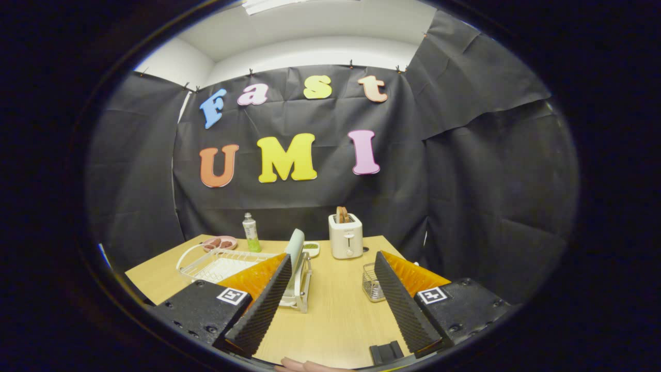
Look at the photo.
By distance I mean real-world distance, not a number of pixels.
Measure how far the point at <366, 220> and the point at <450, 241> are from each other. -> Approx. 53.3 centimeters
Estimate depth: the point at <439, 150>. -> Approx. 81.4 centimeters
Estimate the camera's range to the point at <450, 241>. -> Approx. 71.2 centimeters
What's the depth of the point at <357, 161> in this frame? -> Approx. 96.8 centimeters
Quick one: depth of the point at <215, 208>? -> Approx. 87.2 centimeters
